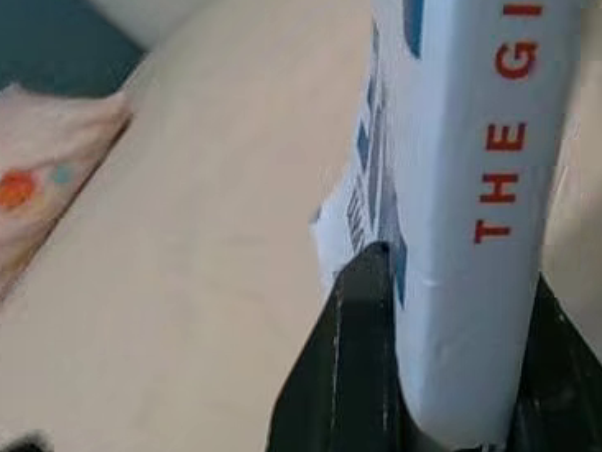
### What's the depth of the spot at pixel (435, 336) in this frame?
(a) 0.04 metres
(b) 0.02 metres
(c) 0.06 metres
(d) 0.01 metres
c

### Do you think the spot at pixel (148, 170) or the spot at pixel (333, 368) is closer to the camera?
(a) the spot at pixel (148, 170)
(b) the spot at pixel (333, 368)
b

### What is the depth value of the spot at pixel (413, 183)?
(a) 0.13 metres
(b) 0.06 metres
b

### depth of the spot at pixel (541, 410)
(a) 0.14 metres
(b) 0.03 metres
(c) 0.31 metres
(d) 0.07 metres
d

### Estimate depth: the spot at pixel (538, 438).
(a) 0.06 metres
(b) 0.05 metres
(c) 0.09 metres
a

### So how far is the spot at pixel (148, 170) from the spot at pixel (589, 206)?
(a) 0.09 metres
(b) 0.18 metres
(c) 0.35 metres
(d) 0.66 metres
d

